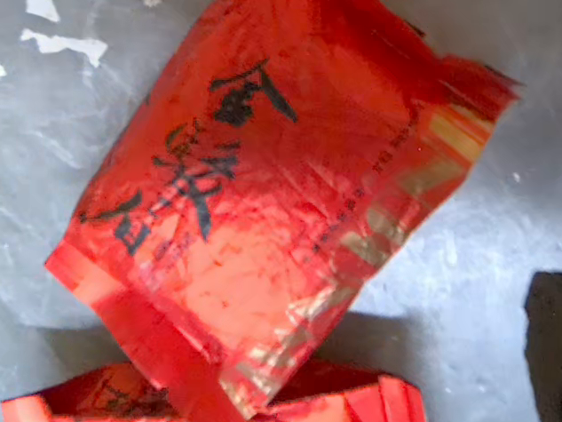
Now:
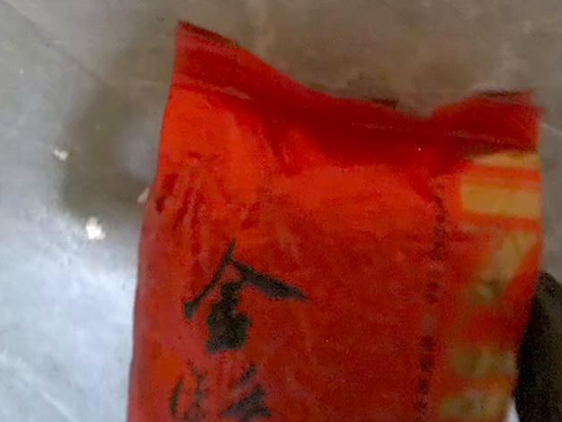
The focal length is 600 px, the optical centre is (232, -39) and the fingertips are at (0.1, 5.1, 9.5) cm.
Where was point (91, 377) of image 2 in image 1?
[19, 182]
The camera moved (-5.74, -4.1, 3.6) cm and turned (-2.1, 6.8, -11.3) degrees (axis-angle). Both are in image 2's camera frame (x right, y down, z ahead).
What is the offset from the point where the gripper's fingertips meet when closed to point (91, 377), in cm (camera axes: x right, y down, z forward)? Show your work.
Match in image 1: (19, 182)
Lens distortion: small
Without the rotation = (19, 182) rotated by (2.1, -6.8, 11.3) degrees = (-101, 114)
Disparity in y = 114 - 377 = -263 px
Pixels from centre = 114 - (-39) = 153 px
Depth = (focal length * move down - pixels from centre * move ahead) / disparity = (600 * (-4.1) - 153 * 3.6) / (-263) = (-2460 - 550.8) / (-263) = -3010.8 / (-263) = 11.4 cm
Right of the camera ~ -2.7 cm
Down from the camera ~ 7.4 cm
From the fingertips = (right, down, depth) - fingertips = (-2.7, 7.4, 11.4) - (0.1, 5.1, 9.5) = (-2.8, 2.3, 1.9) cm
If I closed now, would that point be between the fingertips? no
